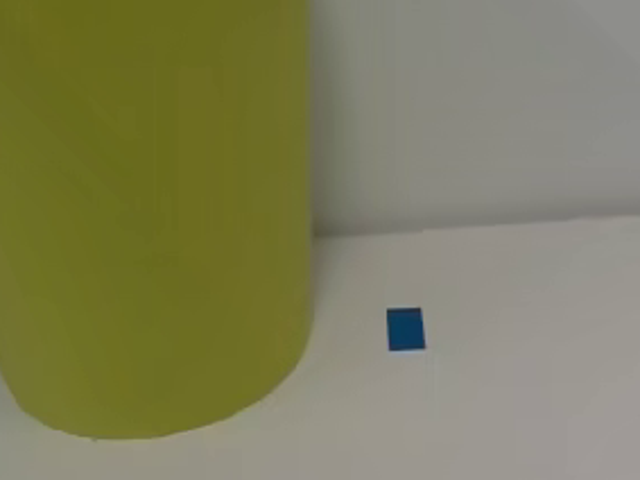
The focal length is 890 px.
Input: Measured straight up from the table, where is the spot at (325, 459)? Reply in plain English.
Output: Its height is 0.0 in.
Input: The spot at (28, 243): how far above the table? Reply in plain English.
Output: It's 4.2 in up.
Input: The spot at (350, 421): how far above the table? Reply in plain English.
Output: Its height is 0.0 in.
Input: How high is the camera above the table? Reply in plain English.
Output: The camera is at 10.6 in.
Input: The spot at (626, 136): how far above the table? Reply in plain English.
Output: It's 2.0 in up.
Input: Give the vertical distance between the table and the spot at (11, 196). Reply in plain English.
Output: It's 5.1 in up.
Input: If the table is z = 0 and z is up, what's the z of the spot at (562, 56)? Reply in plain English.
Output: It's 4.0 in up.
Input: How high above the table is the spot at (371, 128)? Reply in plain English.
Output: Its height is 2.7 in.
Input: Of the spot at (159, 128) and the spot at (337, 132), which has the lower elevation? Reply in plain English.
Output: It's the spot at (337, 132).
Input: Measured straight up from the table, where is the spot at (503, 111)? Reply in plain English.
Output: Its height is 2.8 in.
